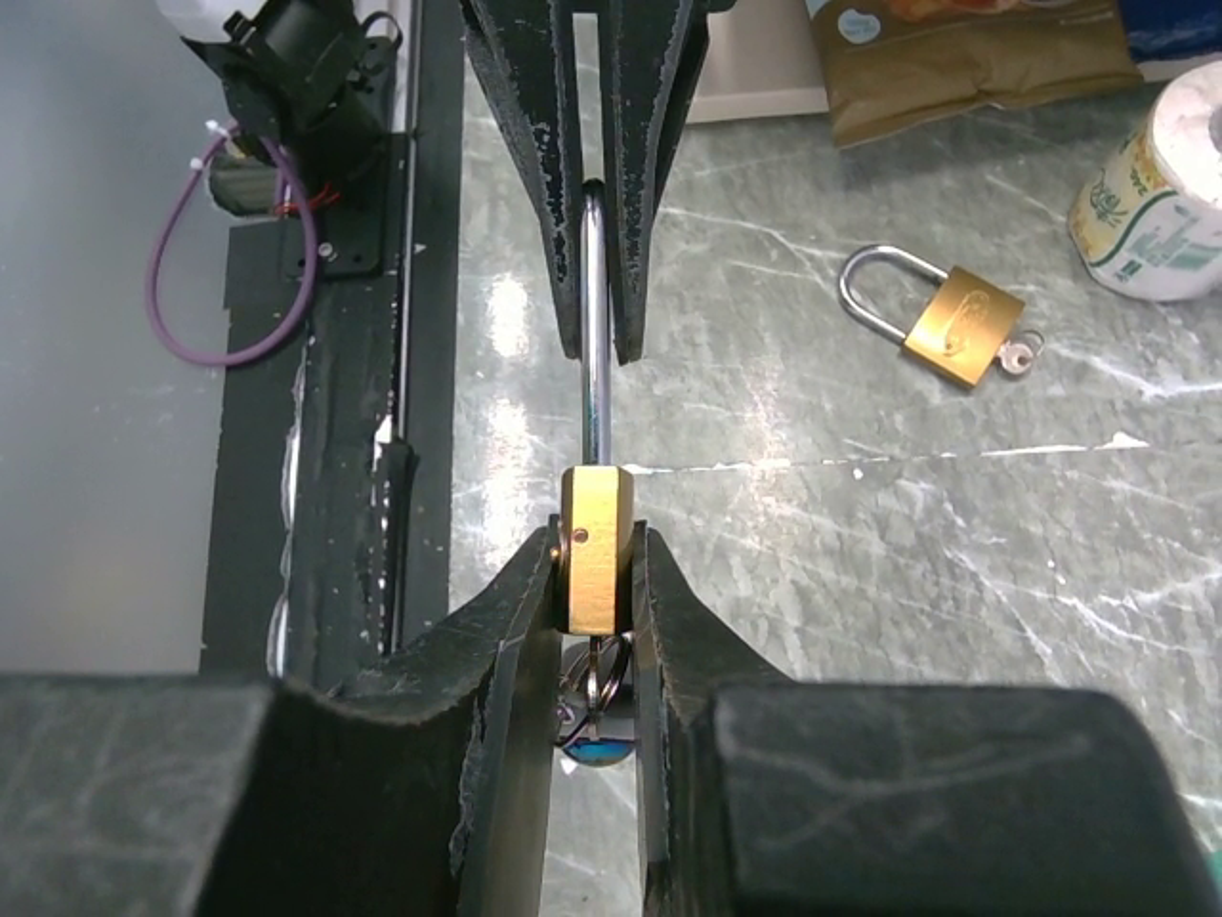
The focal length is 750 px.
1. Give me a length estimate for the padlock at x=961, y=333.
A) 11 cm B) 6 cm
A
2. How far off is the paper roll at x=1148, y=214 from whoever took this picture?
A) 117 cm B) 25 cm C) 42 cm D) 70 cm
C
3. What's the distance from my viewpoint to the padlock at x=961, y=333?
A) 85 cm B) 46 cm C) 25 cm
B
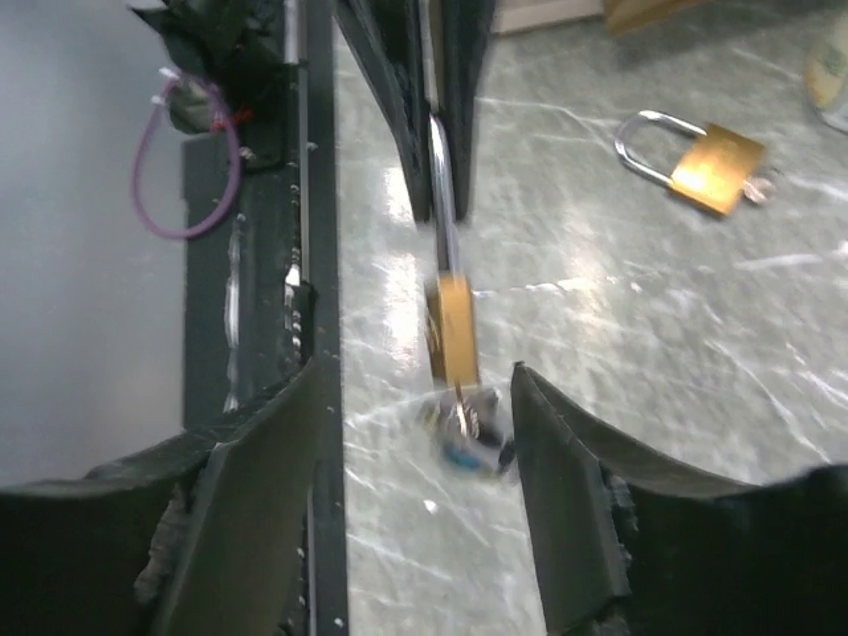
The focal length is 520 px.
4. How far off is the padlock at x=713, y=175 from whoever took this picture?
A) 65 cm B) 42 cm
B
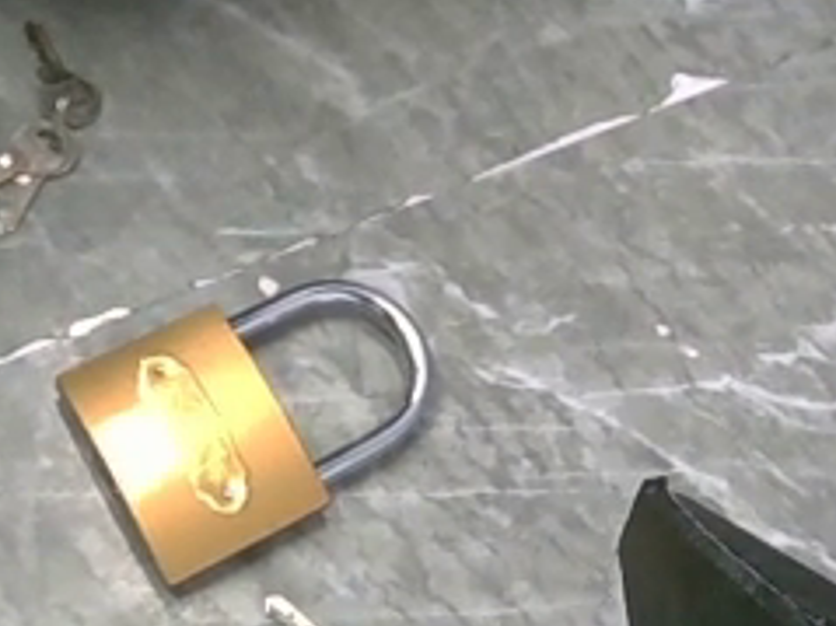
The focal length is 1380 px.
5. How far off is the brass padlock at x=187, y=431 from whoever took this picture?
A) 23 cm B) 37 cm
B
